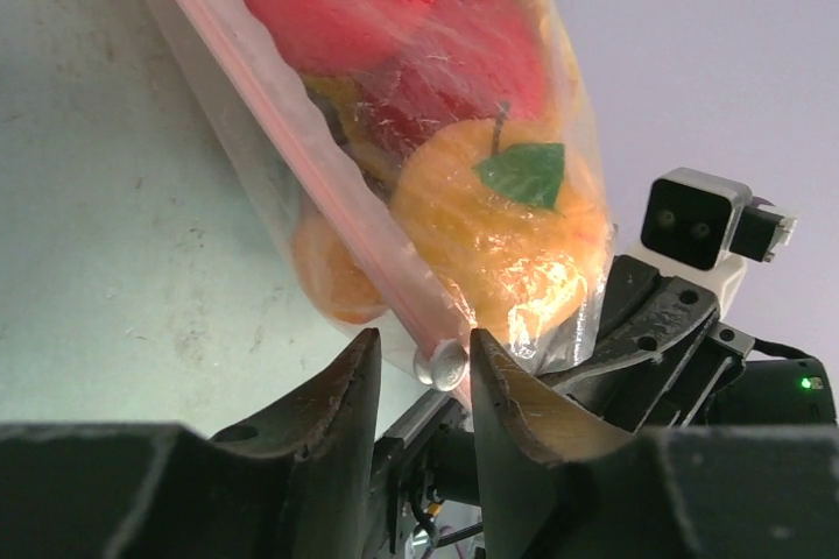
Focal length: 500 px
Which way do we move the orange-yellow fruit at pixel 516,255 to line it up with the gripper, right or left in the photo?
Options: left | right
left
If the robot picked up the red round fruit at pixel 467,66 and carried it over to the orange-yellow fruit at pixel 516,255, would it move up or down in the image?
Options: down | up
down
In the camera image, which side of the hand is the red round fruit at pixel 467,66 on: right or left?
Options: right | left
right
